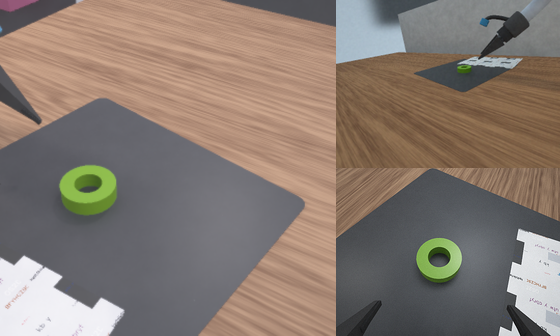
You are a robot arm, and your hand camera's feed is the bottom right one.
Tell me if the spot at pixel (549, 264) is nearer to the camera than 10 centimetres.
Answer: no
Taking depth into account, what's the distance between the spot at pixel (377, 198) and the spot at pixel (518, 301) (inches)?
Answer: 12.2 inches
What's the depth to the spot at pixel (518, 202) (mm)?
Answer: 271 millimetres
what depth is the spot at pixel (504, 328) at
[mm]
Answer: 157 millimetres
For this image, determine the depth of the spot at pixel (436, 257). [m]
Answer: 0.200 metres
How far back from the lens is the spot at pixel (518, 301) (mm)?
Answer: 173 millimetres
